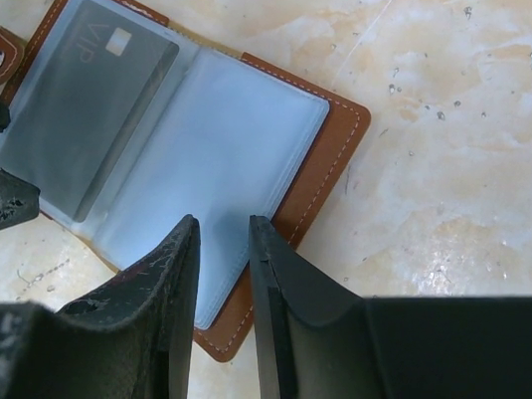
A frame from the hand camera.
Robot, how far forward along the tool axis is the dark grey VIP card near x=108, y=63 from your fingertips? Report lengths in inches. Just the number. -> 2.8
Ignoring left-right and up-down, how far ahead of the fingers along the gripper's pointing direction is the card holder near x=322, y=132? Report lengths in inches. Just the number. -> 1.1
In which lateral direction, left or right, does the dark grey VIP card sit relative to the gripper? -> left
